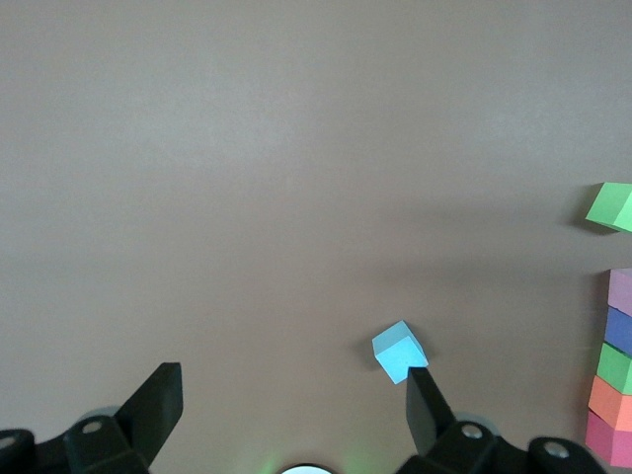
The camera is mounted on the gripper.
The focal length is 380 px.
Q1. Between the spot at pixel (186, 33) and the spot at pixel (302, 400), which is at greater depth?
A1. The spot at pixel (302, 400), I'd say.

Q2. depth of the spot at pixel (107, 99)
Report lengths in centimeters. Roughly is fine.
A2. The camera is 58 centimetres from the spot at pixel (107, 99).

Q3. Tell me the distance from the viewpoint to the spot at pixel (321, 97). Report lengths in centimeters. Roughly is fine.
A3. I'd estimate 57 centimetres.

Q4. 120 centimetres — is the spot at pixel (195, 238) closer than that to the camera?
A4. yes

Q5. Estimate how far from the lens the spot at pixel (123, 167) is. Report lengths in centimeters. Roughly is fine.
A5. Around 60 centimetres.

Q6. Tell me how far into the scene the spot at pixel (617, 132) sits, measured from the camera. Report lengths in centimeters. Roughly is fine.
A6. Roughly 56 centimetres from the viewpoint.

